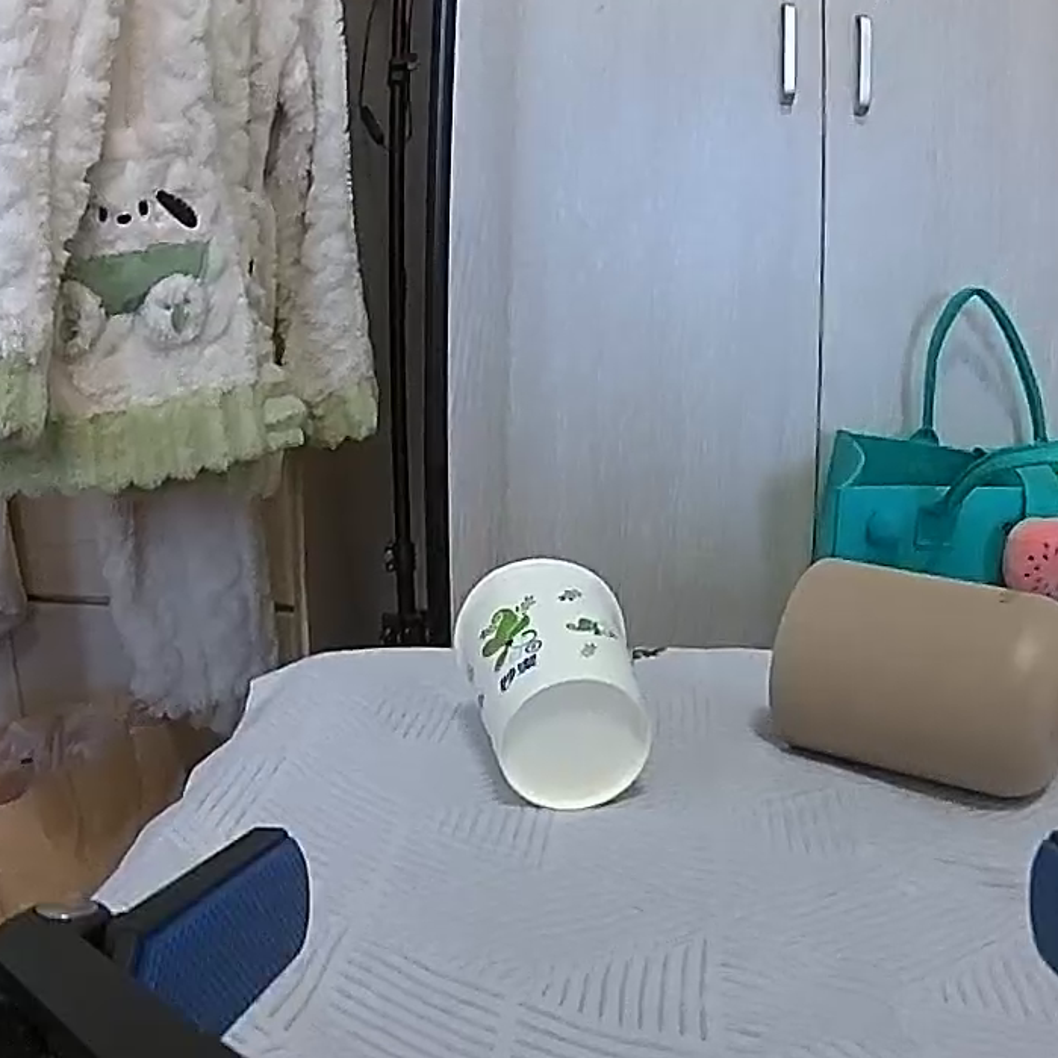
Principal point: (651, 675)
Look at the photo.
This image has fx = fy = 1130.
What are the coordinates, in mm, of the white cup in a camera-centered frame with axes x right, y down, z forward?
(-41, 21, 389)
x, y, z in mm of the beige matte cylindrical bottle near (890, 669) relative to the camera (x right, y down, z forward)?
(83, 34, 394)
